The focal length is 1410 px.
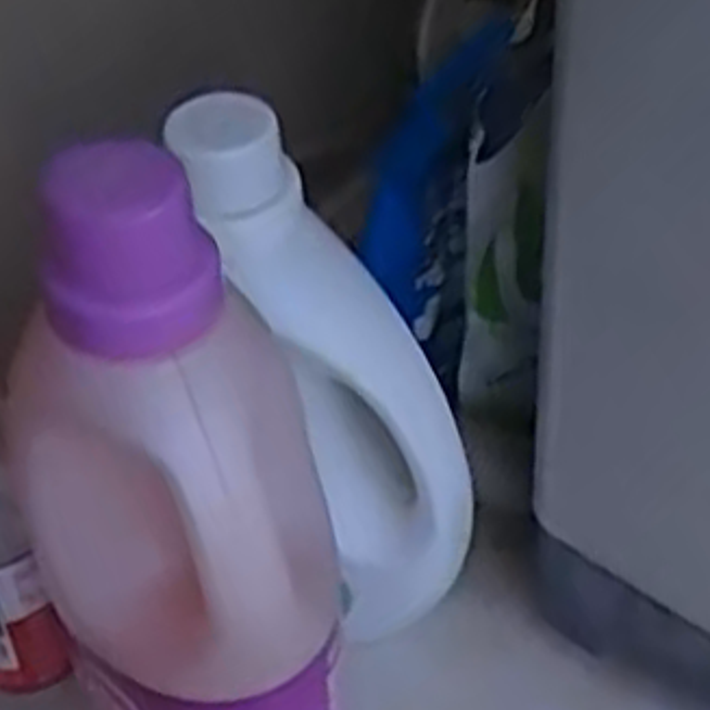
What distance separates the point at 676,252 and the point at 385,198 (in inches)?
7.05

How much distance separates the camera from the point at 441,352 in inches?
30.69

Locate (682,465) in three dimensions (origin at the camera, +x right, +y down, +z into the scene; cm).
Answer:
(14.3, 4.8, 61.4)

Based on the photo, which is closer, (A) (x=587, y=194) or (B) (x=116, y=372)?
(B) (x=116, y=372)

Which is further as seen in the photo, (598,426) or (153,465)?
(598,426)

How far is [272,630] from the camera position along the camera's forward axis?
0.508 m

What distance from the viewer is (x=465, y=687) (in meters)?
0.670

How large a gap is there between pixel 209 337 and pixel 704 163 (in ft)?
0.689

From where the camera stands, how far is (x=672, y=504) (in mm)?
628

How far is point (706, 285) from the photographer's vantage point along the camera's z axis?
22.57 inches

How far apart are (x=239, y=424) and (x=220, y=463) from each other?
1.6cm

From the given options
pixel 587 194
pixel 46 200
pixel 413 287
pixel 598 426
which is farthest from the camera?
pixel 413 287

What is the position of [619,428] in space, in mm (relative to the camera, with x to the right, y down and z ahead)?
(114, 32, 606)

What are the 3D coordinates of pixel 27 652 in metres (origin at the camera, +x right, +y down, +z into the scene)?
(-0.145, 0.131, 0.615)

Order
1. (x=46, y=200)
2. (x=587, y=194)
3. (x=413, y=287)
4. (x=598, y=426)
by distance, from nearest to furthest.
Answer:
(x=46, y=200)
(x=587, y=194)
(x=598, y=426)
(x=413, y=287)

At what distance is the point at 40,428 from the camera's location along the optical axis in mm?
479

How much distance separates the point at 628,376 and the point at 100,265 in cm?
25.4

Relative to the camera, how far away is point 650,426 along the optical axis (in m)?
0.605

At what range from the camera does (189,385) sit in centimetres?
46.5

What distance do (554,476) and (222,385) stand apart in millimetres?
202

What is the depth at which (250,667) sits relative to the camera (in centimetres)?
51.0

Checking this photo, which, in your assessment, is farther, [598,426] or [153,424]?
[598,426]

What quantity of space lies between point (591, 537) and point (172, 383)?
0.254 m
